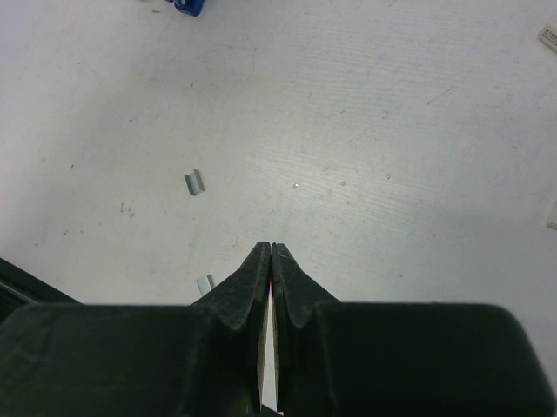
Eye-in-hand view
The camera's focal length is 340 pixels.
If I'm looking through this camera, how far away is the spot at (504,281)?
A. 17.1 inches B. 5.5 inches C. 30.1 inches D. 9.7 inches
D
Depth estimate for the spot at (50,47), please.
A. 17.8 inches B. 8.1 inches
A
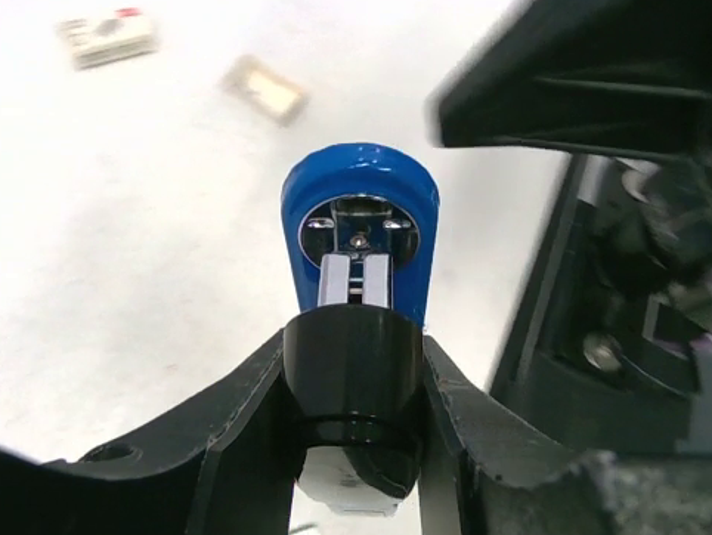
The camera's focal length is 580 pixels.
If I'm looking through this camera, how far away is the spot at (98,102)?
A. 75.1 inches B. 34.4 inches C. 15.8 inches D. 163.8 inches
C
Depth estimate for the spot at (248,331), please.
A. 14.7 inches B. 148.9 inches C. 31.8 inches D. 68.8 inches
A
